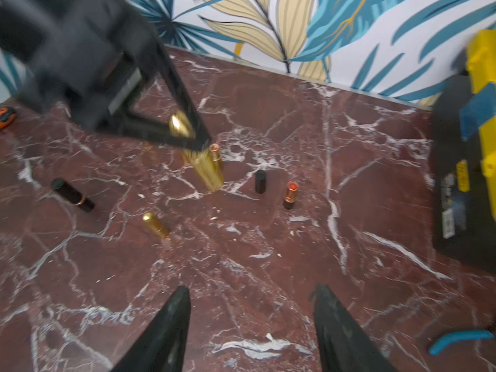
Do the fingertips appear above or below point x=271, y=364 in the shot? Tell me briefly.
In the shot, the fingertips are above point x=271, y=364.
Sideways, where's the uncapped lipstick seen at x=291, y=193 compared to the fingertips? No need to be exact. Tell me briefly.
0.06 m to the right or so.
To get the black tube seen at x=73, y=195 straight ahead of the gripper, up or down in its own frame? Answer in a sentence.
To aim directly at the black tube seen at x=73, y=195, the end effector must shift, in its own frame, down.
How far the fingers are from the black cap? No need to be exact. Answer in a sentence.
That's about 0.29 m.
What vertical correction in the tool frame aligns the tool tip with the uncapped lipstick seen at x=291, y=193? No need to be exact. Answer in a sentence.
It's 0.11 m down.
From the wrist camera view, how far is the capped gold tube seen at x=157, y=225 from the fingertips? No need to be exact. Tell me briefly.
My estimate: 0.29 m.
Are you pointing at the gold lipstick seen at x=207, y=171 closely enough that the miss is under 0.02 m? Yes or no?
no
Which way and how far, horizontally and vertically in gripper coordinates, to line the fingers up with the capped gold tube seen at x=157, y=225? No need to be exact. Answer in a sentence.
The gripper should go 0.14 m to the left and 0.14 m down.
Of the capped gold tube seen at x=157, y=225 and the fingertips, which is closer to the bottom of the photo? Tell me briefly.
The fingertips are closer to the bottom edge than the capped gold tube seen at x=157, y=225.
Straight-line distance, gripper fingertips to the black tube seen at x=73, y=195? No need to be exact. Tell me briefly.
0.39 m away.
